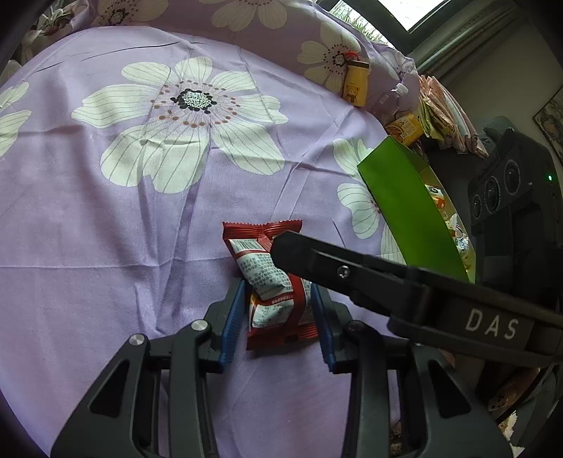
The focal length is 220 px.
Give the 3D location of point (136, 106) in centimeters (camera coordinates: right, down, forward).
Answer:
(-13.4, -11.5, 14.1)

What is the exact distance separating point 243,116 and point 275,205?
0.12 metres

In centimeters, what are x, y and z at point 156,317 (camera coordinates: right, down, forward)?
(-6.4, 4.4, 9.0)

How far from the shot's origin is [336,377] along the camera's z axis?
122 millimetres

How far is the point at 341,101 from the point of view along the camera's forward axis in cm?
44.6

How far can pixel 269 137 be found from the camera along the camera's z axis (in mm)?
216

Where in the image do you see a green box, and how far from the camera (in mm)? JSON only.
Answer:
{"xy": [405, 201], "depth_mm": 236}

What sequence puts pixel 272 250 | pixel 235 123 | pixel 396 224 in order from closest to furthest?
pixel 272 250 < pixel 235 123 < pixel 396 224

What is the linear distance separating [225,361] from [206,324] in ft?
0.06

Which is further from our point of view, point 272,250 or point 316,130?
point 316,130

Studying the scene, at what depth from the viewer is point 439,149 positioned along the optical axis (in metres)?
0.73

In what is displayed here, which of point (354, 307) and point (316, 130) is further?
point (316, 130)

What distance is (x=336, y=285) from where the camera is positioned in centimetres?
8.1

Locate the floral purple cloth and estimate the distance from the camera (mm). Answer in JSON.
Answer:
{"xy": [106, 264], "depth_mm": 87}

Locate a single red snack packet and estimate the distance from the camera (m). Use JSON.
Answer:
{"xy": [273, 282], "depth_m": 0.114}

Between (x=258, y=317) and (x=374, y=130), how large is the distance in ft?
1.74

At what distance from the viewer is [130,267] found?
95 millimetres

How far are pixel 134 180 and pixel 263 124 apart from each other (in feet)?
0.51

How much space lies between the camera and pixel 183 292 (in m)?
0.10

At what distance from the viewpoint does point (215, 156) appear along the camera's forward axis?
16.5cm
